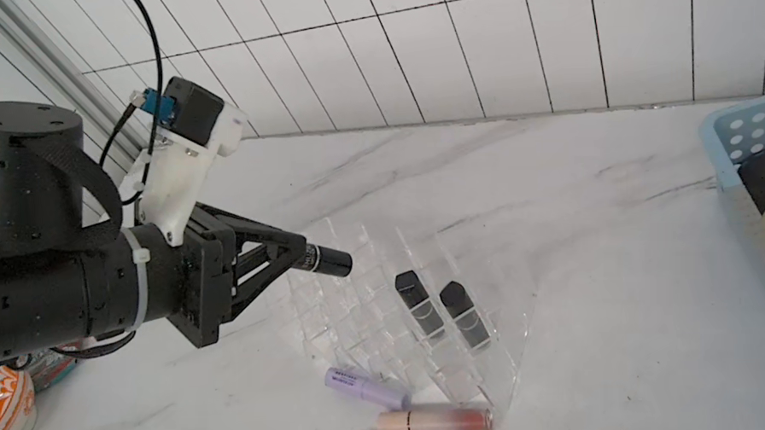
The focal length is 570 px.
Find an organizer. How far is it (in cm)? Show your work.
Location: (351, 323)
Opposite edges: (388, 381), (425, 236)
Apparent size = √((425 - 388)² + (381 - 236)²) = 150 px
True size ≈ 14.0 cm
Distance from the camera = focal length · true size / apparent size = 570 · 14.0 / 150 = 53.2 cm
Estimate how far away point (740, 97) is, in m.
0.546
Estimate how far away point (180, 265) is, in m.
0.336
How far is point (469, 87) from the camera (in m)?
0.653
